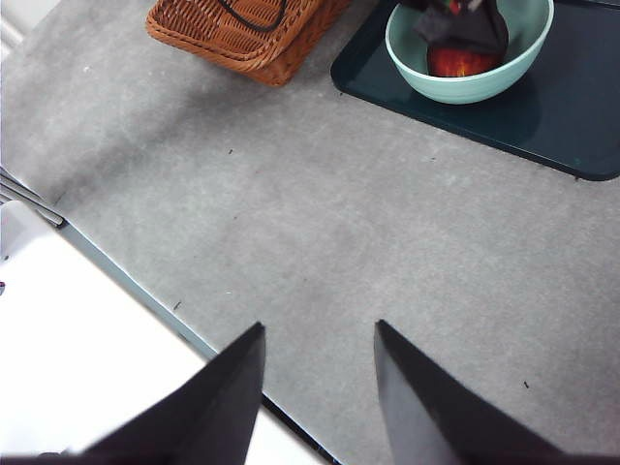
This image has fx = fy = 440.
what in-plane offset gets the end effector aligned with the teal bowl at 528,18 in the wrist cam view
Give it in m. Return JSON. Count right and up as positive.
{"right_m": 0.162, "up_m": 0.103}

How far should I advance the hand so its fingertips are level with the teal bowl at 528,18 (m)? Return JSON.
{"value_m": 0.270}

